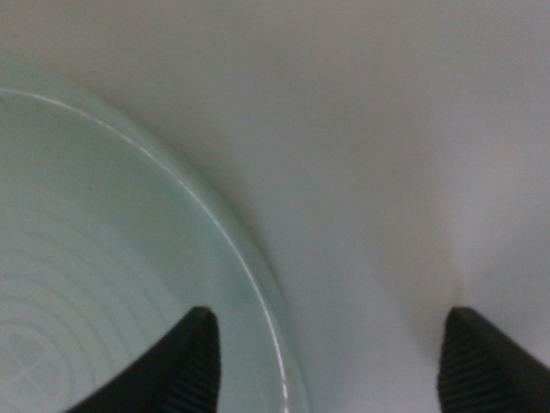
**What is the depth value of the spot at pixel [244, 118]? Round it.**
14 cm

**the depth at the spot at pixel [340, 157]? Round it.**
14 cm

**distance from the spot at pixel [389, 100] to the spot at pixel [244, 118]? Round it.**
4 cm

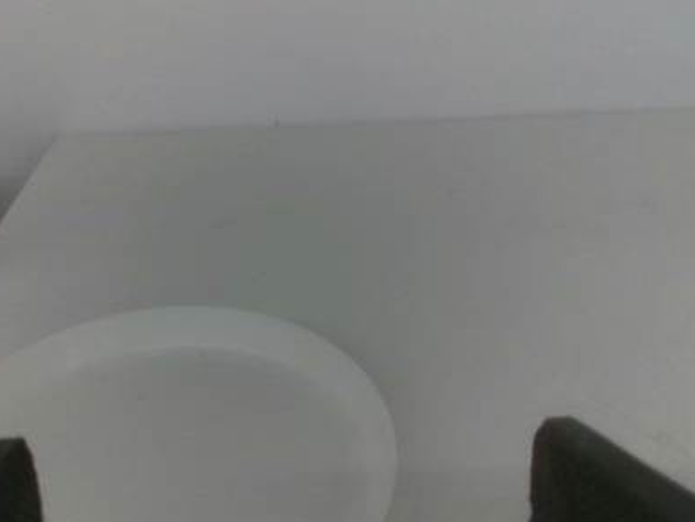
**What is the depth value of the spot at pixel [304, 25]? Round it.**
59 cm

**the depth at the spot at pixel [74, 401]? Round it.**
35 cm

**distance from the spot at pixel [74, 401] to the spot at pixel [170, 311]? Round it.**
7 cm

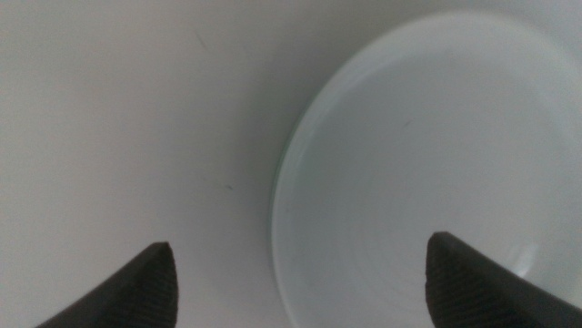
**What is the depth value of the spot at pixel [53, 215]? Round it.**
17 cm

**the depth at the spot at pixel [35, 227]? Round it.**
17 cm

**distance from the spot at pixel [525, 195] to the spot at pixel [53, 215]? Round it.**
24 cm

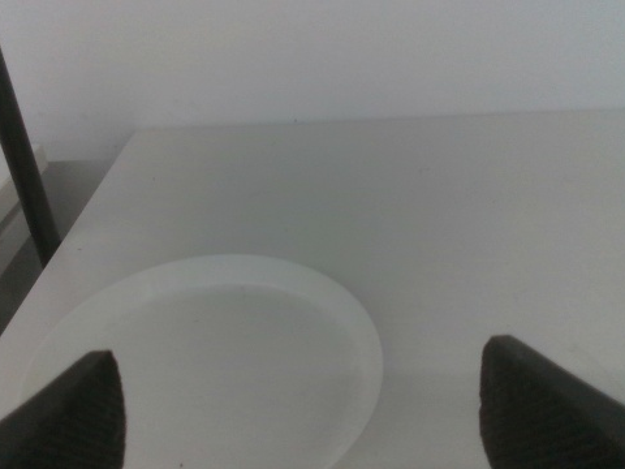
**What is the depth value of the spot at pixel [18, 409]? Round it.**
9 cm

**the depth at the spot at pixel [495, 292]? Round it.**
38 cm

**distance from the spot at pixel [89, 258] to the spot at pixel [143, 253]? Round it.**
4 cm

